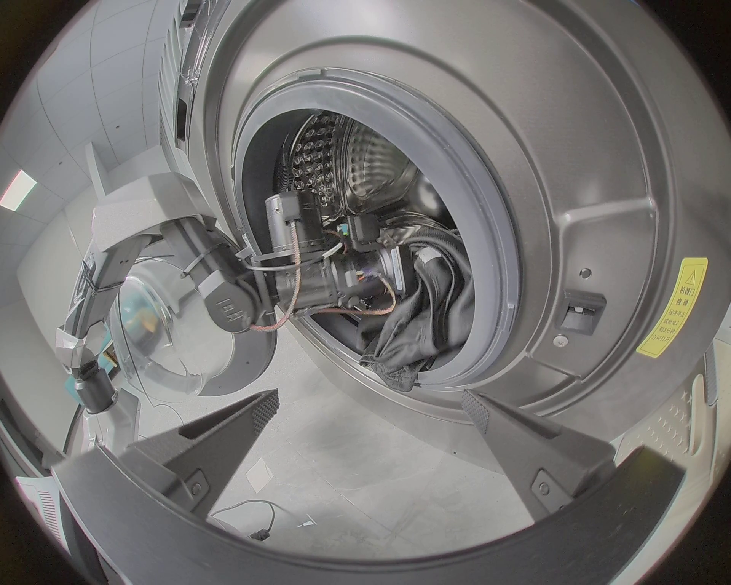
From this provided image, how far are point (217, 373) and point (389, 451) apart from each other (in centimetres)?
45.8

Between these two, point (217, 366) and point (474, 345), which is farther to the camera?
point (217, 366)

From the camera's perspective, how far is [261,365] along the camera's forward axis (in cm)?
38.8

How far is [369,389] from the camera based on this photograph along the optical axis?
0.35 meters

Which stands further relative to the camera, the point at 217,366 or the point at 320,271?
the point at 217,366

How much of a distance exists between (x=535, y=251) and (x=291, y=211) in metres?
0.19

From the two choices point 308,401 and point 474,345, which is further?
point 308,401

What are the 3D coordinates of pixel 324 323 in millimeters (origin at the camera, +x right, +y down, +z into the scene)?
(-72, 55, 335)

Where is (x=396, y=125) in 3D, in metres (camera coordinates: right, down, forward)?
(0.013, -0.071, 0.069)

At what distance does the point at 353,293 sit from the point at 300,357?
2.414ft

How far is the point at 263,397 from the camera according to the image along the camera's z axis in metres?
0.09

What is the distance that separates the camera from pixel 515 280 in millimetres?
79

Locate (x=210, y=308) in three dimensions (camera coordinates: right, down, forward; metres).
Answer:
(-0.160, 0.017, 0.172)

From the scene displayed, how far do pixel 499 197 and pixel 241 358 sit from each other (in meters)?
0.47

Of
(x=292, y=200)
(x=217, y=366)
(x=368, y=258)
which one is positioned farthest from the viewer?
(x=217, y=366)

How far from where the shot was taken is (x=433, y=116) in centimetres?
6.0

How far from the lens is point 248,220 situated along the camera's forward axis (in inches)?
9.11

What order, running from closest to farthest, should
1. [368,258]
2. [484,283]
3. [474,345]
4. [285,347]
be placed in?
[484,283], [474,345], [368,258], [285,347]

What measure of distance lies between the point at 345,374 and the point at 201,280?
319mm

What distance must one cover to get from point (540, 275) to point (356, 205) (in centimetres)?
48.2

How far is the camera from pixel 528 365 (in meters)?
0.10

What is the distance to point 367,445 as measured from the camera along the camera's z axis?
445mm

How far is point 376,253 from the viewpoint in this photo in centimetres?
21.0
